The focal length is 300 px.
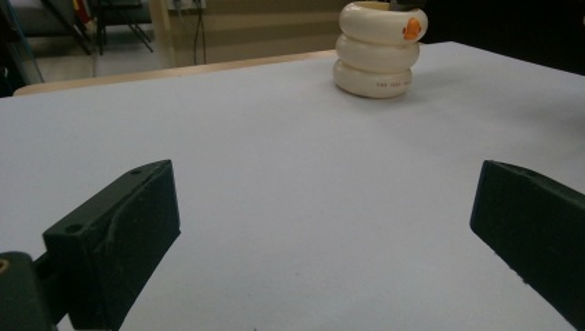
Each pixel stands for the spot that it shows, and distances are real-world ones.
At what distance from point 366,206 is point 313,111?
15.8 centimetres

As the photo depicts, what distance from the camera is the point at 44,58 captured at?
2.607 meters

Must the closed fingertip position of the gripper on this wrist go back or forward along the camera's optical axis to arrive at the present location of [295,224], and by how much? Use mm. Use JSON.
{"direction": "forward", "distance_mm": 85}

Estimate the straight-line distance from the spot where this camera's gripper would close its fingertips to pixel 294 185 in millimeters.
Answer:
118

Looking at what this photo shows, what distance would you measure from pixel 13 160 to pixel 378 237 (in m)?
0.284

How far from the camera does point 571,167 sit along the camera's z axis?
0.270 meters

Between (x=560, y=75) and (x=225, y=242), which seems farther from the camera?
(x=560, y=75)

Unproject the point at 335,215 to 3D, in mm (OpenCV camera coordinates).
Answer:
(29, 34, 205)

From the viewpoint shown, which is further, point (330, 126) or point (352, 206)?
point (330, 126)

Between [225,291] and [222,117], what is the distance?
200 millimetres

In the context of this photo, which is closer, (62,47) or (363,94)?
(363,94)

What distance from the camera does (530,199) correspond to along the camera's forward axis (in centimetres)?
7.7

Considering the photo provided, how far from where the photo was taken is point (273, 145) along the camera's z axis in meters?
0.275

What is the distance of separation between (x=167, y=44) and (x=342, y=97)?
1.402m

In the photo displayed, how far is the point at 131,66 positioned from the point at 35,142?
102.35 inches

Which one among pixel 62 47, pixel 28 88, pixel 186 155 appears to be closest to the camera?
pixel 186 155

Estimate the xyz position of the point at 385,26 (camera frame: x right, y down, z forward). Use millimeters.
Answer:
(100, -150, 322)

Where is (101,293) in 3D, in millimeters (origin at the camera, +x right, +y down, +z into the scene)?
(-39, 26, 60)

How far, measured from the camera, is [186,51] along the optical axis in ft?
4.843

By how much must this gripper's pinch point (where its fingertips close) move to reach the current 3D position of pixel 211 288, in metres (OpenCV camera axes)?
(-0.052, 0.062, 0.045)

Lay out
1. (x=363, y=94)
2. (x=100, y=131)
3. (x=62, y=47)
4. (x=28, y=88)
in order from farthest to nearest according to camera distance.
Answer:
1. (x=62, y=47)
2. (x=28, y=88)
3. (x=363, y=94)
4. (x=100, y=131)

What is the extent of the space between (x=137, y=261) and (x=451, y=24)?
3.435 feet

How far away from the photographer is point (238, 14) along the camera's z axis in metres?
1.471

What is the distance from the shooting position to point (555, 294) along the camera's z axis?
7.1cm

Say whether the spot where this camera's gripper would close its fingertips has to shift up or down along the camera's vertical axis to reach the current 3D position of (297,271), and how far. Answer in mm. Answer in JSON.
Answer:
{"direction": "down", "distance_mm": 57}

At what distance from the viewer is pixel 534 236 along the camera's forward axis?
7.6 centimetres

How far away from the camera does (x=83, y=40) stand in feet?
9.302
